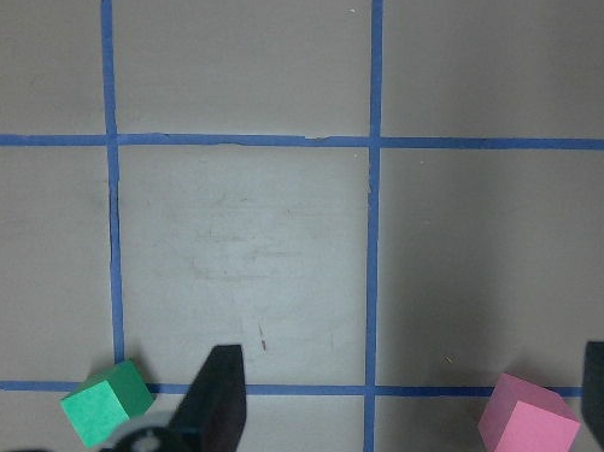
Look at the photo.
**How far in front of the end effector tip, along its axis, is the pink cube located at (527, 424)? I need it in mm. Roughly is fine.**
288 millimeters

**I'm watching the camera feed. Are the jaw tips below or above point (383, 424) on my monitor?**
above

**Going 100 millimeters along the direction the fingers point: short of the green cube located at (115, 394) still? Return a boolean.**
true

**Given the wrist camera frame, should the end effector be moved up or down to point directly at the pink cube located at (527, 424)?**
down

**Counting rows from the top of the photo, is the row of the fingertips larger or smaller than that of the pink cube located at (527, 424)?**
smaller

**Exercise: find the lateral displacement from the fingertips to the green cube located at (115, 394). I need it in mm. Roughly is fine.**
left: 239 millimeters

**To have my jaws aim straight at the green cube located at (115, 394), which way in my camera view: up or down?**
down

